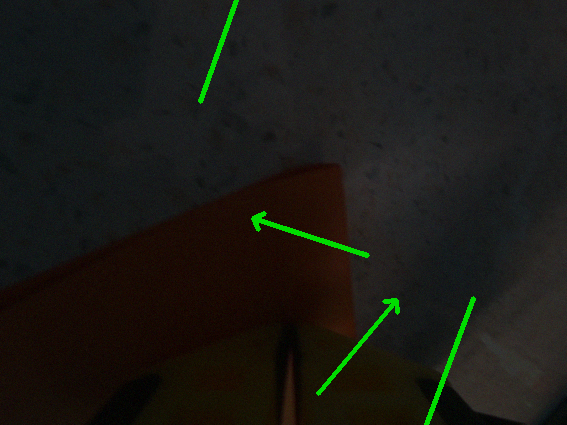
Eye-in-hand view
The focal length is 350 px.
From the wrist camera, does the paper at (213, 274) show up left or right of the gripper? Left
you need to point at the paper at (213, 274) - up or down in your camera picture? Up
